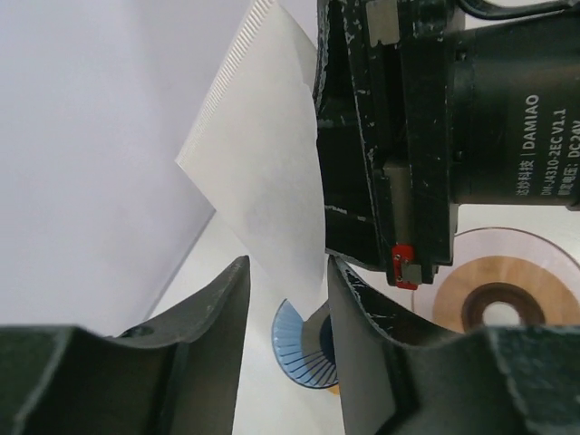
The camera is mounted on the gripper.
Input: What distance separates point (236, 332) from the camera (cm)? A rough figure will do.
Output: 11
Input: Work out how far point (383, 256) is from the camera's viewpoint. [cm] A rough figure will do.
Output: 13
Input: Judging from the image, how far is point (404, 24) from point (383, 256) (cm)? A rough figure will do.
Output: 8
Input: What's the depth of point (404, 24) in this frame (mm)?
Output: 81
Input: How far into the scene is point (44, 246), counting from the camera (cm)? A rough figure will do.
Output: 58
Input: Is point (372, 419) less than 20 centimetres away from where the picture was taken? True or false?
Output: True.
